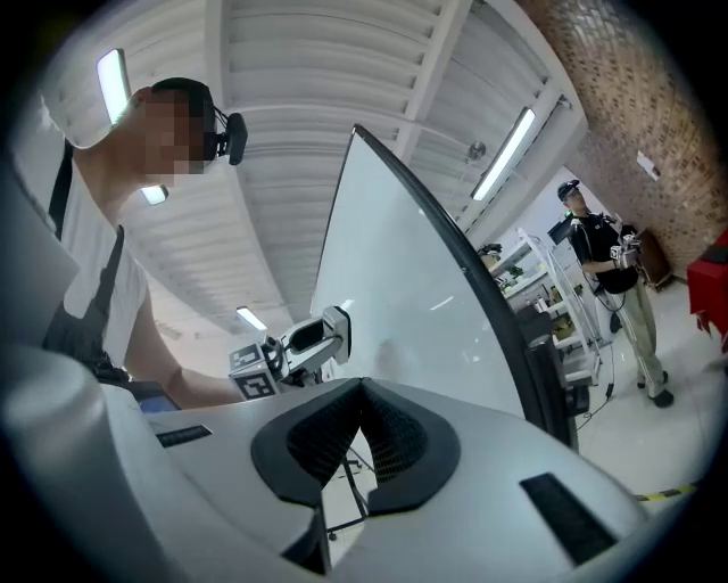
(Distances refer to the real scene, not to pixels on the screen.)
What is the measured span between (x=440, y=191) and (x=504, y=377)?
8.472 feet

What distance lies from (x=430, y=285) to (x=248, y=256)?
2565 millimetres

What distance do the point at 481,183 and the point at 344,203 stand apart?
2.019 m

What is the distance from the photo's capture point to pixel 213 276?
2.099m

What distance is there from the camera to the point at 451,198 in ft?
7.258

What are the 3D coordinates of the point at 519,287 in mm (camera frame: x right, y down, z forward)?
(2047, -22, 1822)

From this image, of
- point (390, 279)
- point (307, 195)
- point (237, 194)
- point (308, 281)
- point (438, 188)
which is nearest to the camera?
point (390, 279)

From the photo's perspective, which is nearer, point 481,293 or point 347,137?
point 481,293

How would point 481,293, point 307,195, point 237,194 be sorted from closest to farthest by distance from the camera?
point 481,293
point 237,194
point 307,195

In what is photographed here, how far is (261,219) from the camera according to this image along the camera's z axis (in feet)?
5.559

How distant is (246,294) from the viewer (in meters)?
2.733

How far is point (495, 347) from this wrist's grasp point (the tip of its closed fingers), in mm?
130

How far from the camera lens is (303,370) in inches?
10.36

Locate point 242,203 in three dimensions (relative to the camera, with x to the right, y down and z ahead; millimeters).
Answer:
(-1127, -794, 1287)

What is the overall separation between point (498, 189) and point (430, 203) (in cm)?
326.8

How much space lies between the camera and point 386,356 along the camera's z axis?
324 millimetres

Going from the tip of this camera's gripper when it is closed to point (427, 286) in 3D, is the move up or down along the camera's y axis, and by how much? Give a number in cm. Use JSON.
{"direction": "up", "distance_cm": 5.7}

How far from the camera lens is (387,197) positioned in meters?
0.276

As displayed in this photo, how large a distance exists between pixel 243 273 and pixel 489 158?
12.788 feet

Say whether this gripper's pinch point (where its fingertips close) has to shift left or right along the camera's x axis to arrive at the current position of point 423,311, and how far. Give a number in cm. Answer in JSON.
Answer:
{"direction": "right", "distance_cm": 8.6}

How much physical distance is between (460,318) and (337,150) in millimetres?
1797

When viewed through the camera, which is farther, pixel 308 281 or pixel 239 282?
pixel 308 281

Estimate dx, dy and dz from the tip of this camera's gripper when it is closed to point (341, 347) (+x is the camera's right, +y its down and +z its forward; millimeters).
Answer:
(-35, 53, 191)

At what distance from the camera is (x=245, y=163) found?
1133 mm

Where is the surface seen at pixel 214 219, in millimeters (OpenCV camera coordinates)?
(-1665, -775, 1455)

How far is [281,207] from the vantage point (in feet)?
5.497

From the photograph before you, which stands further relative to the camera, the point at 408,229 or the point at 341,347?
the point at 341,347
